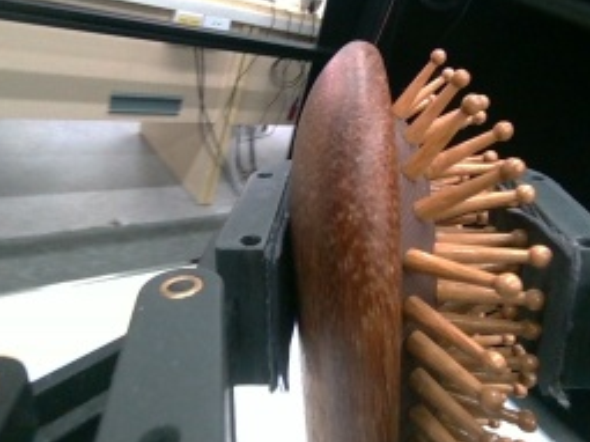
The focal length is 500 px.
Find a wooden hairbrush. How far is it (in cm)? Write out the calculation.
Pixel: (419, 306)
Edge pixels: (295, 246), (542, 246)
Size in pixels = 542 - 295 = 247 px
Actual size ~ 4.2 cm
Depth = focal length * actual size / size in pixels = 500 * 4.2 / 247 = 8.5 cm
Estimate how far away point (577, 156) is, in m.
1.18
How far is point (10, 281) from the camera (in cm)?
122.1
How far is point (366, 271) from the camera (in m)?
0.07
